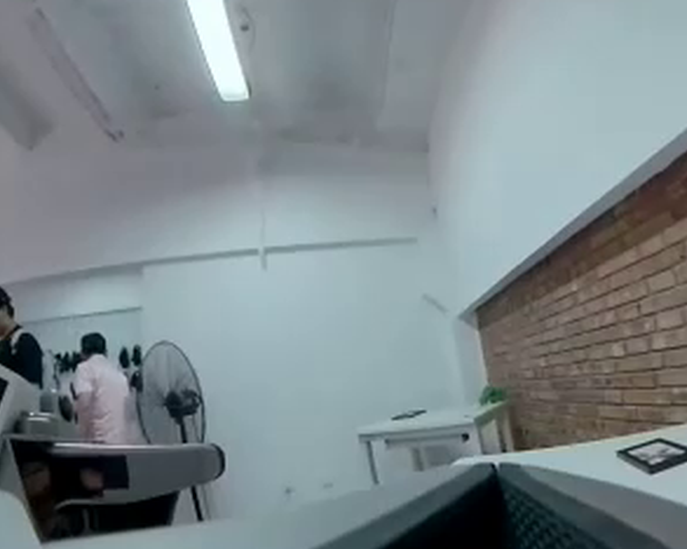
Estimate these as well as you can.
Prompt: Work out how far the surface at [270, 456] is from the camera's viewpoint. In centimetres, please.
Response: about 252.9 centimetres

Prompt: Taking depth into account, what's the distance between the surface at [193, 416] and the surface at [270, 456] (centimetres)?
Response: about 61.8 centimetres

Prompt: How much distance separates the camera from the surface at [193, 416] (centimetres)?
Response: about 258.7 centimetres

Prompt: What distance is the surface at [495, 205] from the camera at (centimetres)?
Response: about 165.5 centimetres

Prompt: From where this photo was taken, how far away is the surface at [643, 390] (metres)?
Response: about 0.793 metres

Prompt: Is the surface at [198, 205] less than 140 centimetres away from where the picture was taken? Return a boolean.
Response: false

